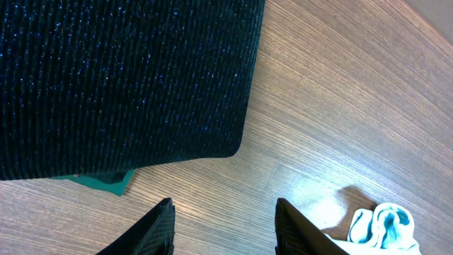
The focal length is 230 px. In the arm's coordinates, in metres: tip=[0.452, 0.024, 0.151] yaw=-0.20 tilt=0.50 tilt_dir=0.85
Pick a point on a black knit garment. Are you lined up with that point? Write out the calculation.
Black knit garment: at (126, 71)
Where the gripper would land: (187, 154)
Error right in the image ≈ -0.041 m
Error up in the image ≈ 0.059 m
Image right, in the arm's axes = (cos(yaw), sin(yaw)) = (cos(-0.20), sin(-0.20)) = (0.980, -0.199)
Image up, in the arm's axes = (-sin(yaw), cos(yaw)) = (0.199, 0.980)
Move = error right × image right + error up × image up = -0.041 × (0.980, -0.199) + 0.059 × (0.199, 0.980) = (-0.028, 0.066) m
Target = tip + move = (0.452, 0.024) + (-0.028, 0.066) = (0.424, 0.090) m
Distance to move = √((-0.028)² + 0.066²) = 0.072 m
Lined up (within 0.02 m)? 0.072 ≥ 0.02, so no
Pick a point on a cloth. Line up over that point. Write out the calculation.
Cloth: at (381, 229)
Where the gripper would land: (187, 154)
Error right in the image ≈ 0.277 m
Error up in the image ≈ -0.118 m
Image right, in the arm's axes = (cos(yaw), sin(yaw)) = (cos(-0.20), sin(-0.20)) = (0.980, -0.199)
Image up, in the arm's axes = (-sin(yaw), cos(yaw)) = (0.199, 0.980)
Move = error right × image right + error up × image up = 0.277 × (0.980, -0.199) + (-0.118) × (0.199, 0.980) = (0.248, -0.171) m
Target = tip + move = (0.452, 0.024) + (0.248, -0.171) = (0.700, -0.147) m
Distance to move = √(0.248² + (-0.171)²) = 0.301 m
Lined up before moving (within 0.02 m)? 0.301 ≥ 0.02, so no
